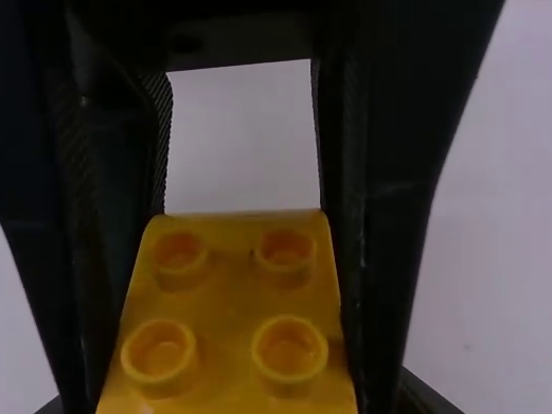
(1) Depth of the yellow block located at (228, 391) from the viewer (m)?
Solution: about 0.052 m
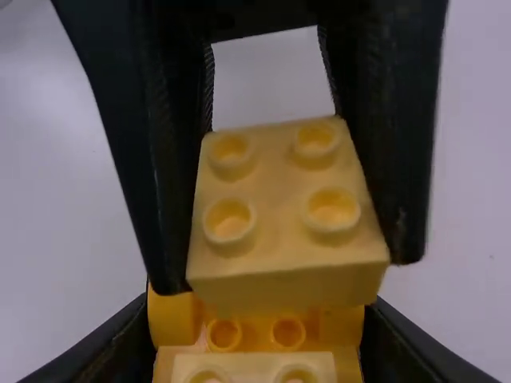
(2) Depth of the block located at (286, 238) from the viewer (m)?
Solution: about 0.055 m
